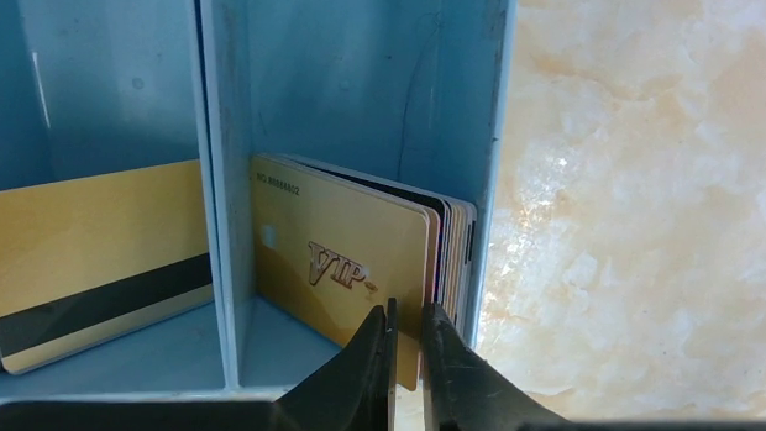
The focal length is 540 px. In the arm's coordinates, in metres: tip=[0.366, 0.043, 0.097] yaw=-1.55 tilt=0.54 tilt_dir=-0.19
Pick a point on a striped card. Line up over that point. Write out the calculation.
Striped card: pixel (85, 272)
Going straight down, the gripper lands at: (406, 312)
Gap right in the image ≈ -0.097 m
Gap up in the image ≈ 0.005 m
Image right, in the arm's axes = (cos(yaw), sin(yaw)) = (cos(-1.55), sin(-1.55)) = (0.021, -1.000)
Image up, in the arm's axes = (-sin(yaw), cos(yaw)) = (1.000, 0.021)
Move = gap right * image right + gap up * image up = -0.097 * (0.021, -1.000) + 0.005 * (1.000, 0.021) = (0.003, 0.097) m
Target = tip + move = (0.366, 0.043) + (0.003, 0.097) = (0.369, 0.140) m
Length of the move = sqrt(0.003^2 + 0.097^2) = 0.097 m
Lined up before the move (within 0.02 m)? 0.097 >= 0.02, so no
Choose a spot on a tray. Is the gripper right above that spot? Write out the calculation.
Tray: pixel (227, 136)
Going straight down, the gripper lands at: (406, 312)
Gap right in the image ≈ -0.048 m
Gap up in the image ≈ 0.047 m
Image right, in the arm's axes = (cos(yaw), sin(yaw)) = (cos(-1.55), sin(-1.55)) = (0.021, -1.000)
Image up, in the arm's axes = (-sin(yaw), cos(yaw)) = (1.000, 0.021)
Move = gap right * image right + gap up * image up = -0.048 * (0.021, -1.000) + 0.047 * (1.000, 0.021) = (0.046, 0.049) m
Target = tip + move = (0.366, 0.043) + (0.046, 0.049) = (0.412, 0.092) m
Length of the move = sqrt(0.046^2 + 0.049^2) = 0.067 m
Lined up (within 0.02 m)? 0.067 >= 0.02, so no
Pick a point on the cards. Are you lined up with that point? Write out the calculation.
Cards: pixel (450, 259)
Going straight down, the gripper lands at: (406, 312)
Gap right in the image ≈ 0.011 m
Gap up in the image ≈ 0.015 m
Image right, in the arm's axes = (cos(yaw), sin(yaw)) = (cos(-1.55), sin(-1.55)) = (0.021, -1.000)
Image up, in the arm's axes = (-sin(yaw), cos(yaw)) = (1.000, 0.021)
Move = gap right * image right + gap up * image up = 0.011 * (0.021, -1.000) + 0.015 * (1.000, 0.021) = (0.015, -0.011) m
Target = tip + move = (0.366, 0.043) + (0.015, -0.011) = (0.381, 0.032) m
Length of the move = sqrt(0.015^2 + (-0.011)^2) = 0.019 m
Lined up (within 0.02 m)? 0.019 < 0.02, so yes
